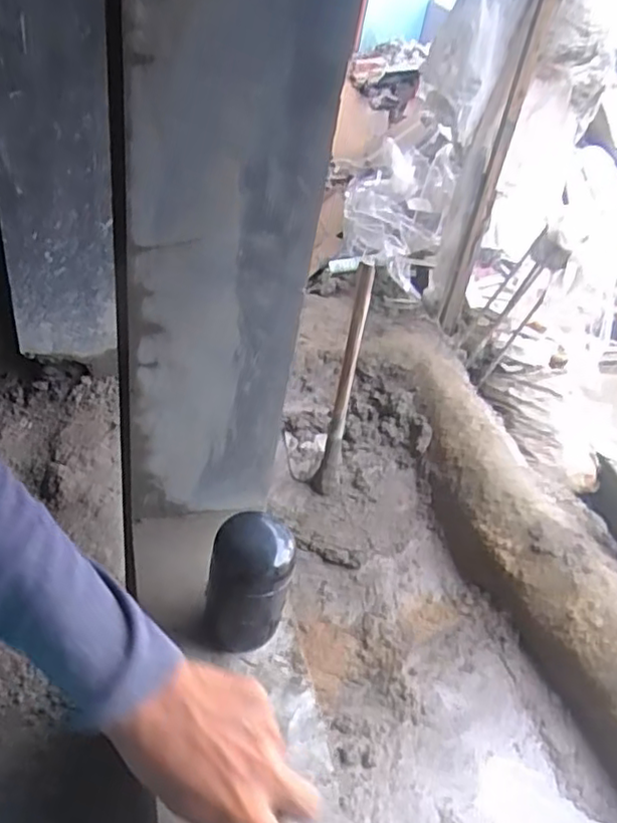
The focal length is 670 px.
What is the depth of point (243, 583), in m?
0.53
